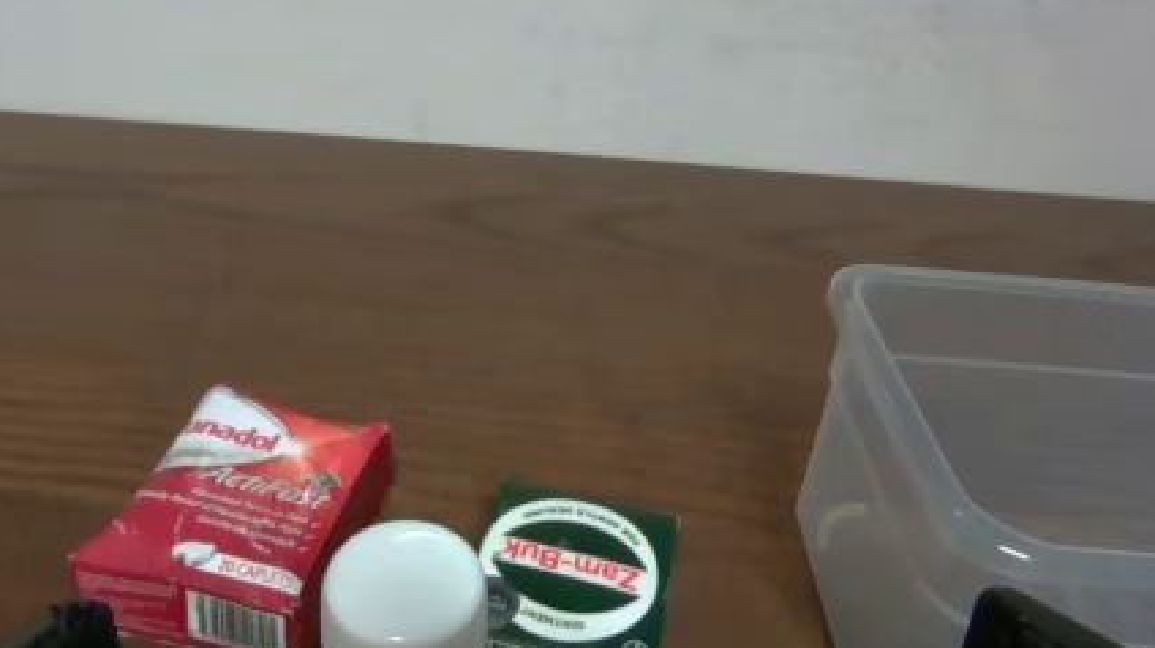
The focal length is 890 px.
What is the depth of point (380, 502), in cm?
32.4
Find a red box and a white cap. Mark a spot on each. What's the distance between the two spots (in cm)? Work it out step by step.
Red box: pixel (202, 567), depth ~ 25.4 cm
White cap: pixel (401, 589), depth ~ 15.9 cm
Gap in the image plane ~ 7.3 cm
Depth gap = 25.4 - 15.9 = 9.5 cm
Distance = sqrt(gap in the image plane**2 + depth gap**2) = sqrt(7.3**2 + 9.5**2) = 12.0 cm
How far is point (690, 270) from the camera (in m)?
0.494
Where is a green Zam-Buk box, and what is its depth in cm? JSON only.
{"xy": [578, 554], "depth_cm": 28.0}
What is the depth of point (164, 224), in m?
0.488
